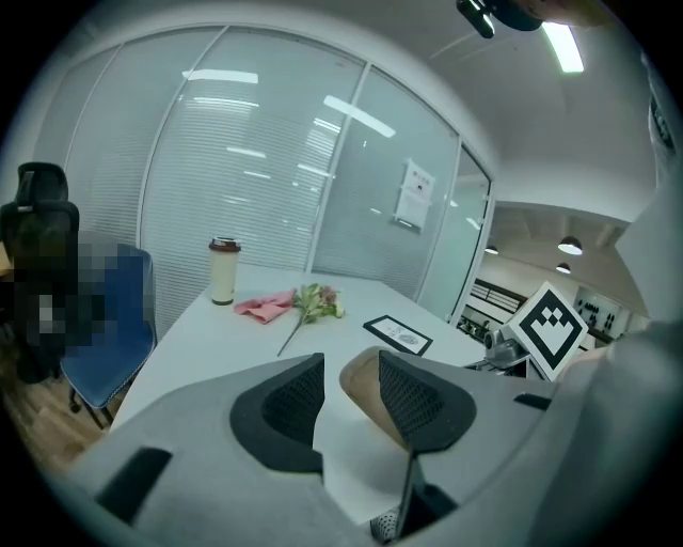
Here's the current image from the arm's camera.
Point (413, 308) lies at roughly 0.79 meters from the camera.
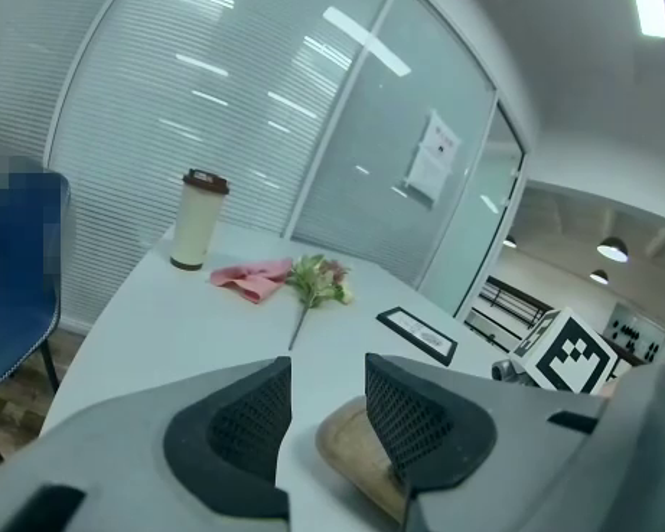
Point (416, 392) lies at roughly 0.07 meters from the camera.
